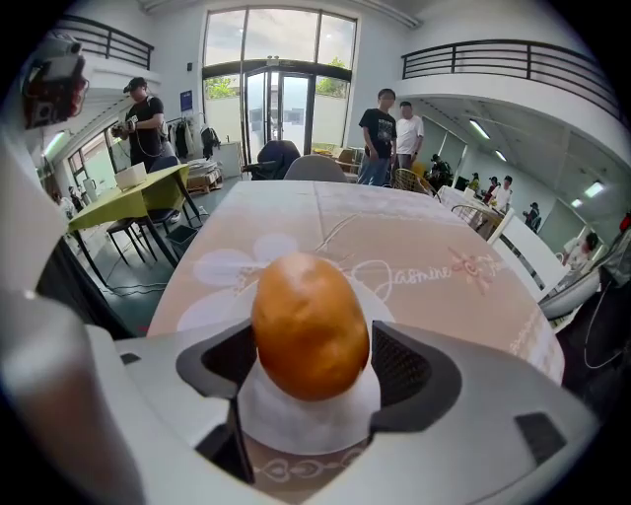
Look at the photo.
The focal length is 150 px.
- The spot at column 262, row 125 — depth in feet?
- 9.3 feet
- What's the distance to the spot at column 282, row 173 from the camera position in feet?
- 4.2 feet
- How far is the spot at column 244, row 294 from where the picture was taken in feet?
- 0.4 feet
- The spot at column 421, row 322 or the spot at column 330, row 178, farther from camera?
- The spot at column 330, row 178
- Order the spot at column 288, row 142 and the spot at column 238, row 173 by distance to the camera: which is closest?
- The spot at column 288, row 142
